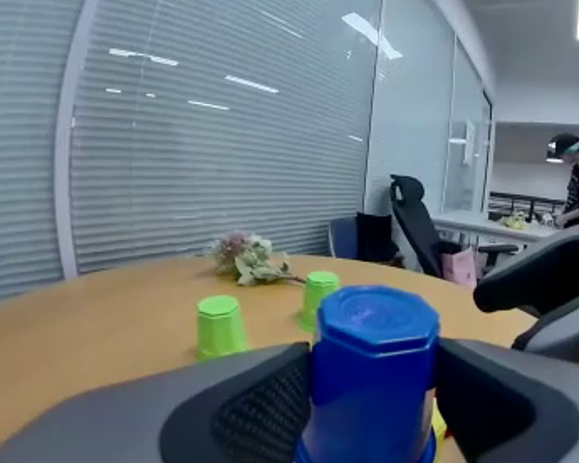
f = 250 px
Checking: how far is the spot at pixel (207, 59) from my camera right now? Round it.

26 inches

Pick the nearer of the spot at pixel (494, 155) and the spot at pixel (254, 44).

The spot at pixel (254, 44)

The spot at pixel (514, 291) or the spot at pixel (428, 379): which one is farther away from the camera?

The spot at pixel (514, 291)

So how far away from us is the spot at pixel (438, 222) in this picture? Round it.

59 inches

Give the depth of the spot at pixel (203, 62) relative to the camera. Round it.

26 inches

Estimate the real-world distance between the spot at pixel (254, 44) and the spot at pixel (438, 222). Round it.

58 inches

